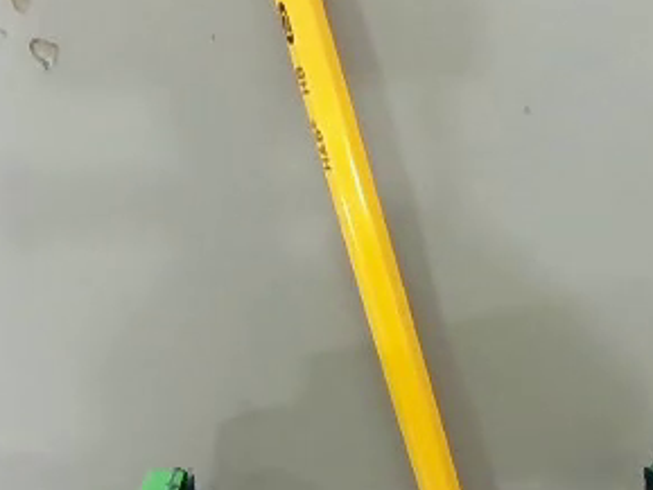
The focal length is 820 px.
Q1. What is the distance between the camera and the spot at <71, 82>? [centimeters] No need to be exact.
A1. 14cm

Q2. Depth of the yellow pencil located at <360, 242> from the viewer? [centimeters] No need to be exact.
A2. 14cm

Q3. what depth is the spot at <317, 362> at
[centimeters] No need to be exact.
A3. 15cm

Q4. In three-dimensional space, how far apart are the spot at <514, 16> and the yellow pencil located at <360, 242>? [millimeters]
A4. 47mm

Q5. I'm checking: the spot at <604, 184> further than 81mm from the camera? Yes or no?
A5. Yes

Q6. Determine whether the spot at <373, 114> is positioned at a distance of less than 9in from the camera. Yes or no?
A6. Yes

